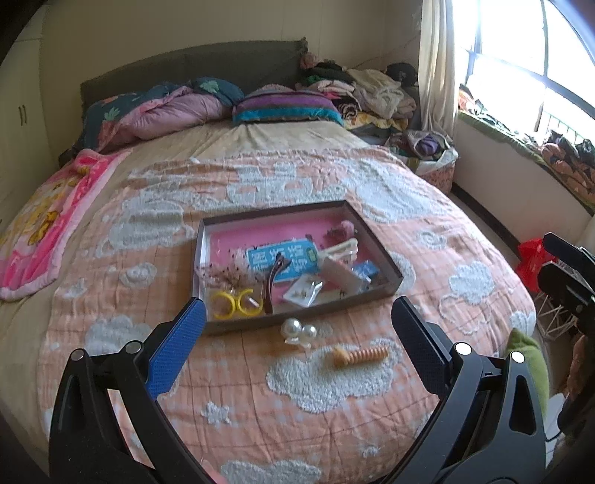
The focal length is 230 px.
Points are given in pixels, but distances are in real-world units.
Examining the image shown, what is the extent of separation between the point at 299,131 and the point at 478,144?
1.40 metres

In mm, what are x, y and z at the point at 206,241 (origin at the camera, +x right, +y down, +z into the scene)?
(-170, 8, 411)

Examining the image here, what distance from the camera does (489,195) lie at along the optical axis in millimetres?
1265

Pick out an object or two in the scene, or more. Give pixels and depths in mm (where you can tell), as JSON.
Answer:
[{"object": "tan spiral hair clip", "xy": [359, 356], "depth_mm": 256}, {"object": "red bag", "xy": [536, 261]}, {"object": "blue card", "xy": [300, 253], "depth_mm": 395}, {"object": "peach cloud-pattern quilt", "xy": [260, 402], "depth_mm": 215}, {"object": "pink blanket", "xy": [48, 223]}, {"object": "dark shallow box", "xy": [387, 257], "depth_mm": 355}]

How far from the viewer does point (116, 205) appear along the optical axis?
19.93 inches

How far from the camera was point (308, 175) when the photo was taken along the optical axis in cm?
63.8

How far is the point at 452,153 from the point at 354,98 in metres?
0.83

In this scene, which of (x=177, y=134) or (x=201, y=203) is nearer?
(x=201, y=203)

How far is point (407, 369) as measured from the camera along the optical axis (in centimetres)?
24.7

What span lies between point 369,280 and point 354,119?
5.127 ft

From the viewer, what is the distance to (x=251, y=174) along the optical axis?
0.63 metres

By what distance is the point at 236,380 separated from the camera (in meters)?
0.23

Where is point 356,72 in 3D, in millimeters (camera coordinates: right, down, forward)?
(521, -1438, 1580)

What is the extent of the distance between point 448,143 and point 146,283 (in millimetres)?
1917

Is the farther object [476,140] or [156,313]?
[476,140]

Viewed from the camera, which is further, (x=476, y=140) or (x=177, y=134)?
(x=476, y=140)

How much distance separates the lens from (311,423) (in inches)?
7.84

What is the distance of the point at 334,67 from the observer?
157.9 centimetres
